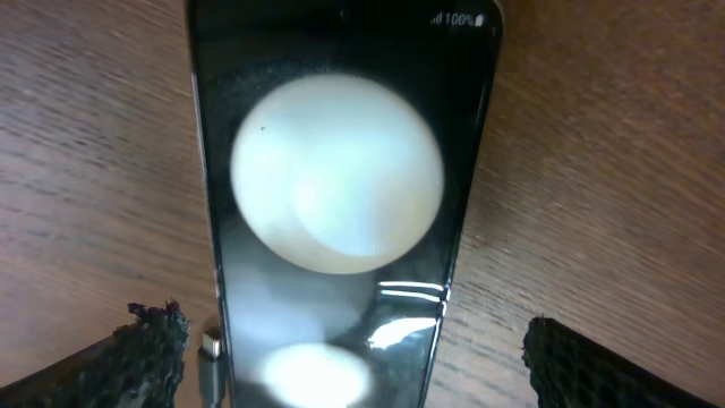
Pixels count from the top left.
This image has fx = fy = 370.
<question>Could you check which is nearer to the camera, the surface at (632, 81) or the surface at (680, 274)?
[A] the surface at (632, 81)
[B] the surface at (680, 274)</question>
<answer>A</answer>
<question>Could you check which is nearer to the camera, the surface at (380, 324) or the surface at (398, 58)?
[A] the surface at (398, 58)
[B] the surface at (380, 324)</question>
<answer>A</answer>
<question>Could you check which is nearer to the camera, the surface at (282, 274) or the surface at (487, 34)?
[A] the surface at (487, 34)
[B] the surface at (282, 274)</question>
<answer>A</answer>
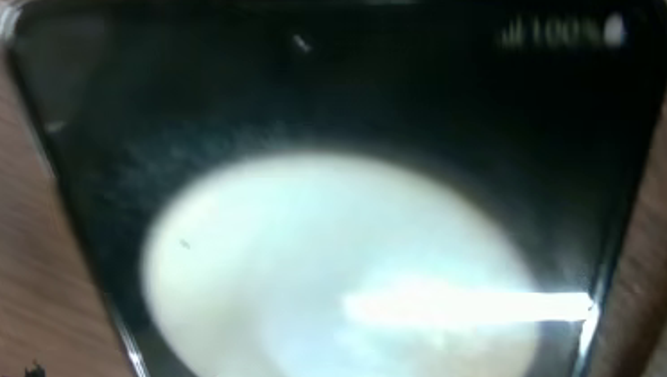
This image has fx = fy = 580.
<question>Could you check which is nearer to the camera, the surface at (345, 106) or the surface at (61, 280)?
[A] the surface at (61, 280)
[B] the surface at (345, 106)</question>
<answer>B</answer>
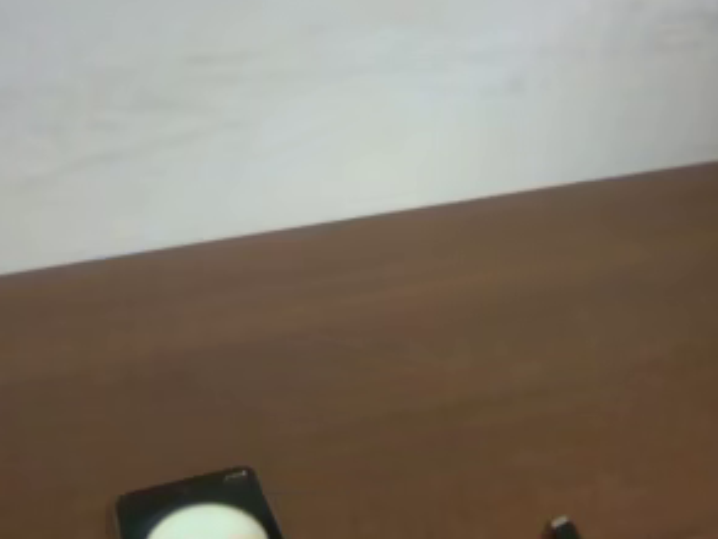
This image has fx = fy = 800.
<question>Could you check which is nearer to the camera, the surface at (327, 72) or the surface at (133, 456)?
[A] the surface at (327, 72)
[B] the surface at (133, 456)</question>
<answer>B</answer>
